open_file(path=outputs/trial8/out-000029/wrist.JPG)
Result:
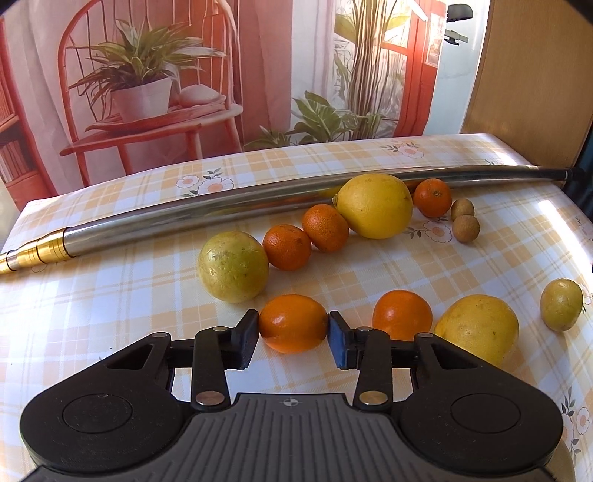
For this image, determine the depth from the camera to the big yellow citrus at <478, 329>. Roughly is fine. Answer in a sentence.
The range from the camera to the big yellow citrus at <478, 329> is 5 inches.

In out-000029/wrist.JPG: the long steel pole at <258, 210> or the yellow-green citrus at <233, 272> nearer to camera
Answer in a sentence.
Out of the long steel pole at <258, 210> and the yellow-green citrus at <233, 272>, closest to the camera is the yellow-green citrus.

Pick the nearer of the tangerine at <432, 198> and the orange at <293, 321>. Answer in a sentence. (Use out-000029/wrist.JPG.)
Of the tangerine at <432, 198> and the orange at <293, 321>, the shallower in depth is the orange.

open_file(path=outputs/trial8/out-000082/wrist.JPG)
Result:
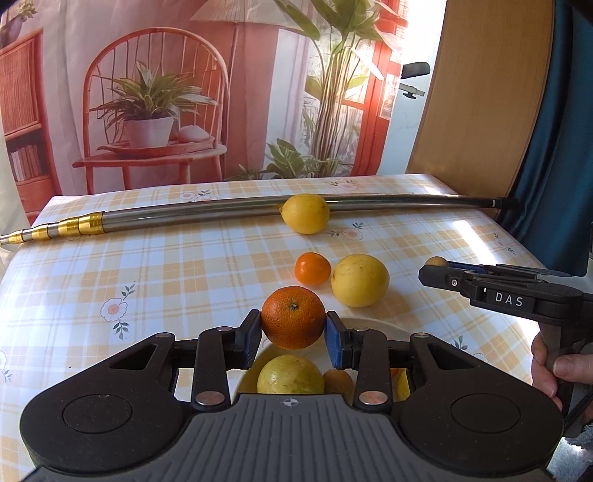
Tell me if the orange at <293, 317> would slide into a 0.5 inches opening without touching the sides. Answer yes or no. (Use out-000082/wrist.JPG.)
no

